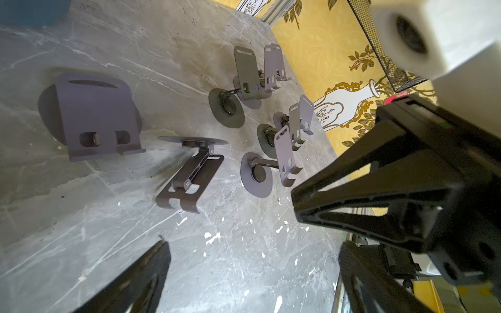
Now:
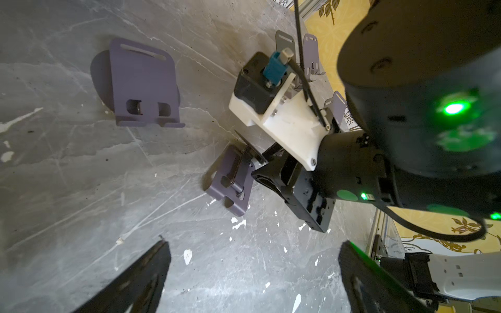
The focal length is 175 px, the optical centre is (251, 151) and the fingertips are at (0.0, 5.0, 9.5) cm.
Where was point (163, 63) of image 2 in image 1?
[117, 91]
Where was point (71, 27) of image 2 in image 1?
[13, 64]
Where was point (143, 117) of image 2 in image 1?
[100, 148]
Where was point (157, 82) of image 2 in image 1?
[112, 111]
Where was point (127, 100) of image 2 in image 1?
[80, 133]
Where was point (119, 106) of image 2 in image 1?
[71, 141]
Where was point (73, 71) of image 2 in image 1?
[18, 111]
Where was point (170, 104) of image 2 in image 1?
[128, 131]
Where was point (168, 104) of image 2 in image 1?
[126, 131]
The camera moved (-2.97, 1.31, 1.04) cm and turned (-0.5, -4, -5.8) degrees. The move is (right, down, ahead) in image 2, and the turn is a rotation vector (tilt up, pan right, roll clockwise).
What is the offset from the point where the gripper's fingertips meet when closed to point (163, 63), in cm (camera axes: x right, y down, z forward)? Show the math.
Same point in image 1: (117, 91)
Lens distortion: small
With the camera's turn undone = (117, 91) rotated by (0.5, 4, 5.8) degrees = (141, 80)
Shift in x = 141 - 163 = -22 px
Pixels from centre = 141 - 251 = -110 px
Depth = (focal length * move right - pixels from centre * move ahead) / shift = (175 * (-2.97) - (-110) * 1.04) / (-22) = (-519.75 - (-114.4)) / (-22) = -405.35 / (-22) = 18.4 cm
Right of the camera ≈ -9.3 cm
Down from the camera ≈ -8.8 cm
From the fingertips = (right, down, depth) - fingertips = (-9.3, -8.8, 18.4) - (0.0, 5.0, 9.5) = (-9.3, -13.8, 8.9) cm
Would the fingertips close on that exact spot? no
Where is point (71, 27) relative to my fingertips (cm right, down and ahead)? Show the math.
Same point in image 1: (13, 64)
Lens distortion: small
With the camera's turn undone = (13, 64) rotated by (0.5, 4, 5.8) degrees = (53, 48)
Shift in y = 48 - 27 = 21 px
Pixels from centre = 48 - 151 = -103 px
Depth = (focal length * move down - pixels from centre * move ahead) / shift = (175 * 1.31 - (-103) * 1.04) / 21 = (229.25 - (-107.12)) / 21 = 336.37 / 21 = 16.0 cm
Right of the camera ≈ -16.5 cm
Down from the camera ≈ -10.7 cm
From the fingertips = (right, down, depth) - fingertips = (-16.5, -10.7, 16.0) - (0.0, 5.0, 9.5) = (-16.5, -15.7, 6.5) cm
Would the fingertips close on that exact spot? no
